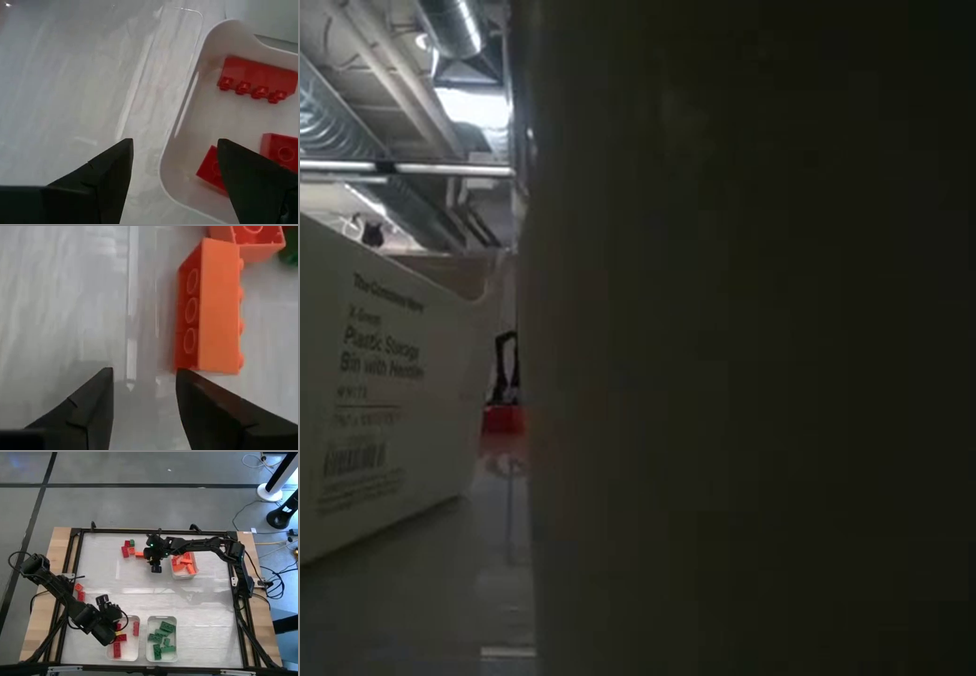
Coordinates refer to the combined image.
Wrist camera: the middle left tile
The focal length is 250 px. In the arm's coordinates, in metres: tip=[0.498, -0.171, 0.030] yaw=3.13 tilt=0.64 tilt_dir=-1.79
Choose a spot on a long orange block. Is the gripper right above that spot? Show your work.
Long orange block: pixel (209, 315)
Where the gripper would land: (131, 384)
Offset right in the image ≈ 0.031 m
Offset up in the image ≈ 0.029 m
Image right, in the arm's axes = (cos(yaw), sin(yaw)) = (cos(3.13), sin(3.13)) = (-1.000, 0.012)
Image up, in the arm's axes = (-sin(yaw), cos(yaw)) = (-0.012, -1.000)
Move = offset right * image right + offset up * image up = 0.031 * (-1.000, 0.012) + 0.029 * (-0.012, -1.000) = (-0.031, -0.029) m
Target = tip + move = (0.498, -0.171) + (-0.031, -0.029) = (0.467, -0.200) m
Distance to move = sqrt((-0.031)^2 + (-0.029)^2) = 0.042 m
Lined up (within 0.02 m)? 0.042 >= 0.02, so no
